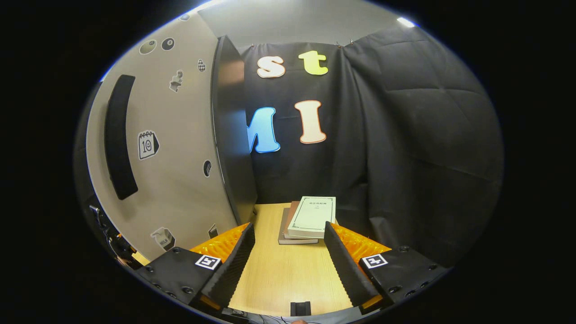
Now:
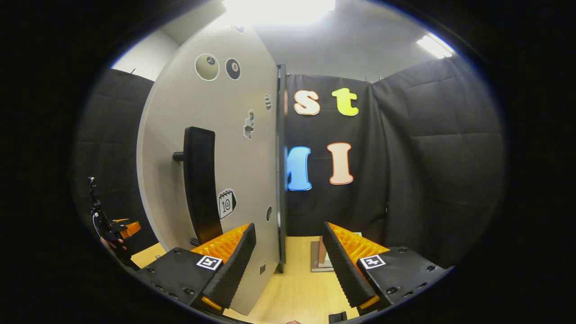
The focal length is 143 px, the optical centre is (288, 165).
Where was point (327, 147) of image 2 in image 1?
[295, 105]
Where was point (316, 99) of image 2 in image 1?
[280, 62]
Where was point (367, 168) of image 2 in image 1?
[342, 126]
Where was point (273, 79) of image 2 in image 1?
[210, 48]
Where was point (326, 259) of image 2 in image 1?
[292, 224]
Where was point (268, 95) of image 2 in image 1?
[203, 60]
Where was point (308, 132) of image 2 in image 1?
[273, 93]
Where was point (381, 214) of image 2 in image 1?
[362, 177]
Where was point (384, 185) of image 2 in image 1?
[361, 143]
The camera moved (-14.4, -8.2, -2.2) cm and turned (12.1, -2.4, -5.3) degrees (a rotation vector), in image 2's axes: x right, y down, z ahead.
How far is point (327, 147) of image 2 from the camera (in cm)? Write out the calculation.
Match in image 1: (295, 105)
Lens distortion: too large to triangulate
Estimated depth ≈ 85.1 cm
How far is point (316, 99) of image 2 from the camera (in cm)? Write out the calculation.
Match in image 1: (280, 62)
Lens distortion: too large to triangulate
Estimated depth ≈ 89.0 cm
